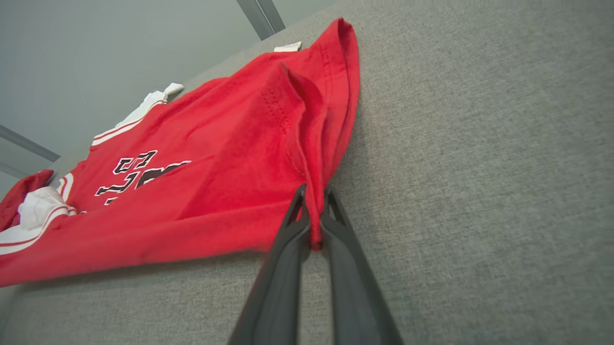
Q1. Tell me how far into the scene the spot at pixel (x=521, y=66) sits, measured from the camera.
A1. About 5.2 inches

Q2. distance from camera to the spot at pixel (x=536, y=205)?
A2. About 3.9 inches

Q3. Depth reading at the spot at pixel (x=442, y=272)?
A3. About 4.0 inches

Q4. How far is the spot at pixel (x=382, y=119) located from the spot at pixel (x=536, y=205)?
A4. About 3.4 inches

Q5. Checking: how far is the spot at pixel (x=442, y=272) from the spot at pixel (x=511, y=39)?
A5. About 6.1 inches

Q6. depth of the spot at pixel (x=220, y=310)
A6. About 5.2 inches

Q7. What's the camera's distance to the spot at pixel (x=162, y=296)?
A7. About 6.0 inches

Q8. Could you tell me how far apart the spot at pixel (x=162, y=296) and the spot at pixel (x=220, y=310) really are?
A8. About 2.0 inches

